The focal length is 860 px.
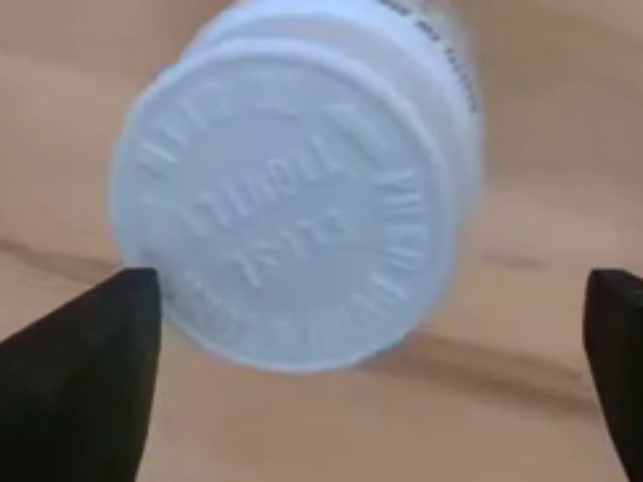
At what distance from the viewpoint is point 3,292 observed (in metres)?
0.217

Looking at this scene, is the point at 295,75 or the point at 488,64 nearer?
the point at 295,75

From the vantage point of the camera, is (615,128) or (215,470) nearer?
(615,128)

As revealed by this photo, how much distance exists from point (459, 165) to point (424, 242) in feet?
0.035

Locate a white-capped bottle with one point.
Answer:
(300,173)

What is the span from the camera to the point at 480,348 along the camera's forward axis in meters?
0.217

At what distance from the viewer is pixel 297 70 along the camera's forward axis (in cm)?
10.2

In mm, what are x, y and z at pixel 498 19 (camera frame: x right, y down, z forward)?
(39, -49, 186)

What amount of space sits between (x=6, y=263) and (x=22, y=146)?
0.102 ft

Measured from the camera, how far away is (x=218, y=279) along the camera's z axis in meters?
0.112

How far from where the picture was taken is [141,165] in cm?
10.8

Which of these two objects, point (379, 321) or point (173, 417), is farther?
point (173, 417)

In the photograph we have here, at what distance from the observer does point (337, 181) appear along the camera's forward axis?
4.13 inches

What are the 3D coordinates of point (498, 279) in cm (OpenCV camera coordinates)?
(4.2, 0.9, 21.0)

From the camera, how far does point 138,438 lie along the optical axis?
9.9cm

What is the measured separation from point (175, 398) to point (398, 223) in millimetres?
137

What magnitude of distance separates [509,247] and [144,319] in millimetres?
126

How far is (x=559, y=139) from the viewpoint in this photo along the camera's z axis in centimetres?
19.6
